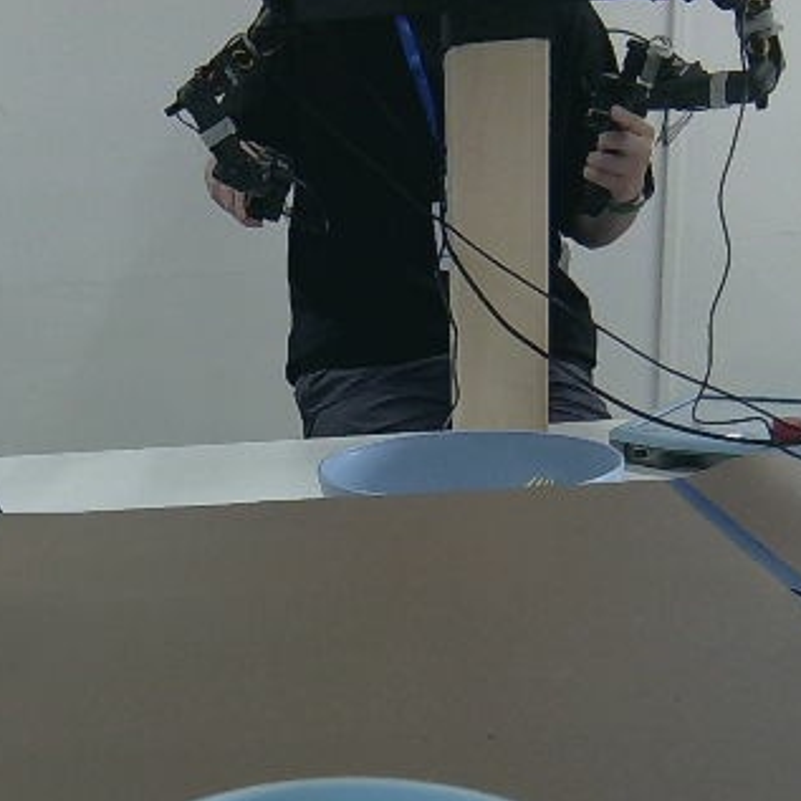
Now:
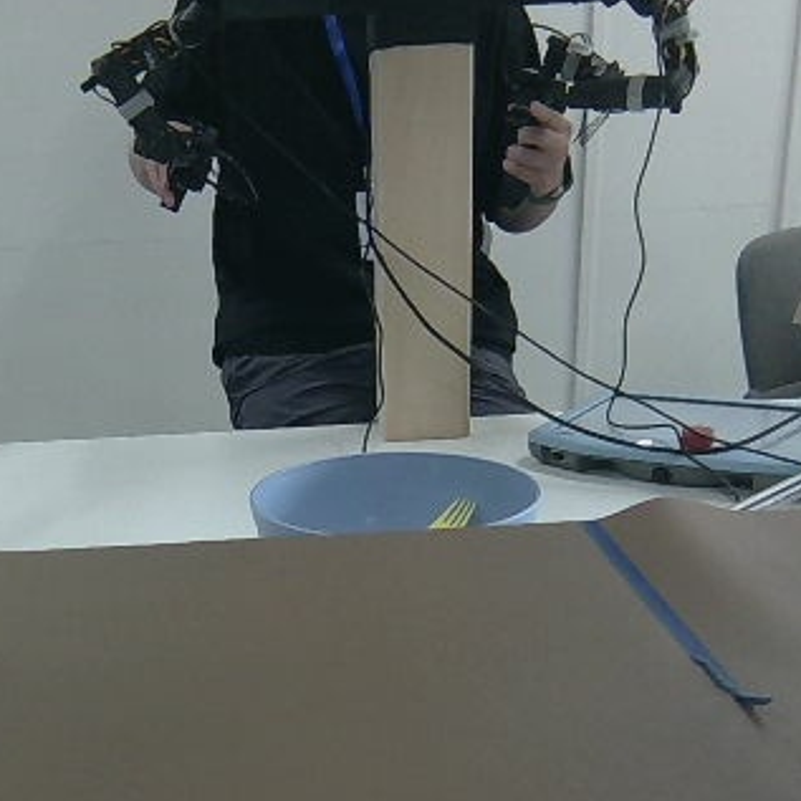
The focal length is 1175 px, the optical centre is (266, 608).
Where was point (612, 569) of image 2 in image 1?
[701, 517]
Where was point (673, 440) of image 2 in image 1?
[763, 432]
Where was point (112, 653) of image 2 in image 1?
[169, 590]
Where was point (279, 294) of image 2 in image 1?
[353, 309]
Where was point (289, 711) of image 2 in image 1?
[352, 636]
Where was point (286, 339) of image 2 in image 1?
[360, 355]
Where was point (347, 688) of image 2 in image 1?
[415, 617]
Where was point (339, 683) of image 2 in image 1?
[407, 613]
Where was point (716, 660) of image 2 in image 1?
out of view
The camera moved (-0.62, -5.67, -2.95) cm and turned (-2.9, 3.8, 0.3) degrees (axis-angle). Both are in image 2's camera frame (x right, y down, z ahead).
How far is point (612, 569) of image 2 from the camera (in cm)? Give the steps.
Match in image 1: (701, 517)
Lens distortion: small
With the camera's turn undone = (701, 517) rotated by (2.9, -3.8, -0.3) degrees = (616, 457)
Shift in y = 457 - 569 = -112 px
Pixels from centre = 457 - 608 = -151 px
Depth = (focal length * move down - pixels from centre * move ahead) / shift = (1175 * (-5.67) - (-151) * (-2.95)) / (-112) = (-6662.25 - 445.45) / (-112) = -7107.7 / (-112) = 63.5 cm
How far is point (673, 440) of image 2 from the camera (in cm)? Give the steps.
Match in image 1: (763, 432)
Lens distortion: small
With the camera's turn undone = (763, 432) rotated by (2.9, -3.8, -0.3) degrees = (676, 374)
Shift in y = 374 - 440 = -66 px
Pixels from centre = 374 - 608 = -234 px
Depth = (focal length * move down - pixels from centre * move ahead) / shift = (1175 * (-5.67) - (-234) * (-2.95)) / (-66) = (-6662.25 - 690.3) / (-66) = -7352.55 / (-66) = 111.4 cm
